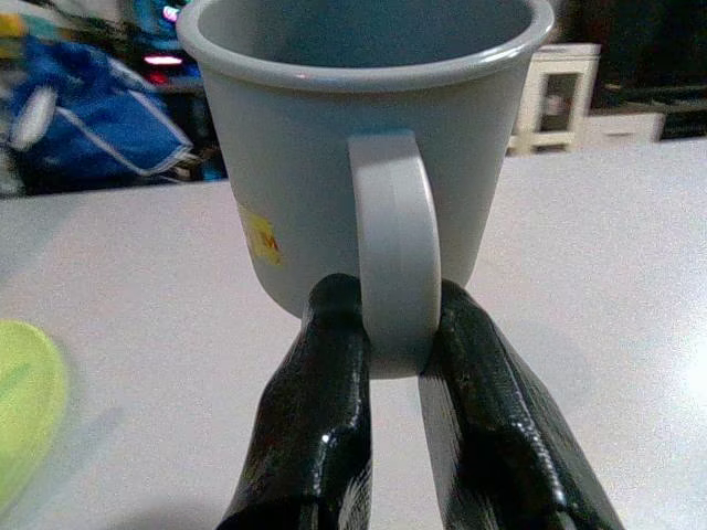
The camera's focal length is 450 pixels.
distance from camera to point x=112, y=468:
0.214 m
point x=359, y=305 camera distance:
0.079 m
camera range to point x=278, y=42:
0.137 m
